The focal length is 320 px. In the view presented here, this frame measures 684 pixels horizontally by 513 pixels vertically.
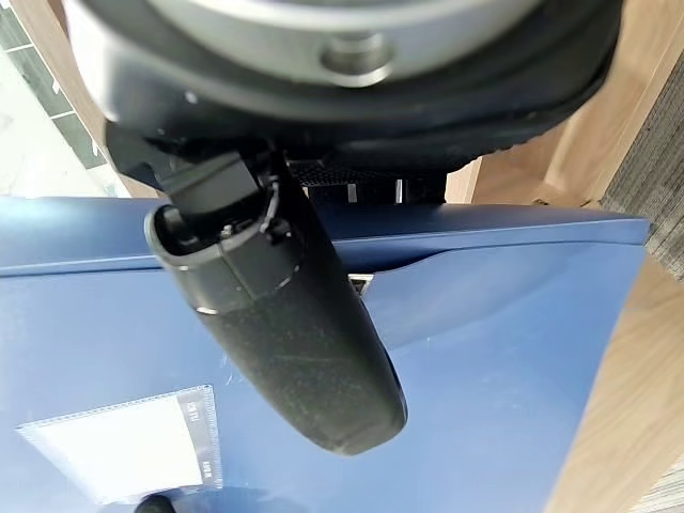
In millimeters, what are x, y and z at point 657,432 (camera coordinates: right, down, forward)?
(485, 254, 485)

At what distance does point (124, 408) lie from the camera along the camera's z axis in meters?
0.12

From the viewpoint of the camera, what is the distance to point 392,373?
84 mm

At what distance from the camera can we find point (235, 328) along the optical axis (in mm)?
63

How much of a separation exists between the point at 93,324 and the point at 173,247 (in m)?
0.07

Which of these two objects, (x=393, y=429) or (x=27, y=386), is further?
(x=27, y=386)

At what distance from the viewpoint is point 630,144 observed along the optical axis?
0.60m

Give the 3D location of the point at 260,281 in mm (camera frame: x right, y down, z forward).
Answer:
(-15, 3, 60)

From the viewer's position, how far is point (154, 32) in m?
0.04

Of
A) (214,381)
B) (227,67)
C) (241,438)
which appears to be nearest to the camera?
(227,67)

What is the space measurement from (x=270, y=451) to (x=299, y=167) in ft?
0.42

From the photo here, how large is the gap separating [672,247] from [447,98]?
0.88 meters

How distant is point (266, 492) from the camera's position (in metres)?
0.18

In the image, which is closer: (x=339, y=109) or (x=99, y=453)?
(x=339, y=109)

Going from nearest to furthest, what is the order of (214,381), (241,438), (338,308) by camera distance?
(338,308) → (214,381) → (241,438)

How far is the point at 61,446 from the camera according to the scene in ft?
0.46

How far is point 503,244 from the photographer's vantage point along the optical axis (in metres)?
0.10

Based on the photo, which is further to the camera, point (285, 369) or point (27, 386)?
point (27, 386)

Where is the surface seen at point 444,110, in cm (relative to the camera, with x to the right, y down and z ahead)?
(1.6, -2.4, 5.1)

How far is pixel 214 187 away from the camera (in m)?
0.06

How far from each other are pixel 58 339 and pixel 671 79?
852 millimetres

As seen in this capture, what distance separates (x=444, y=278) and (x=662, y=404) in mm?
658

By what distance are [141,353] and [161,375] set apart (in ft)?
0.04
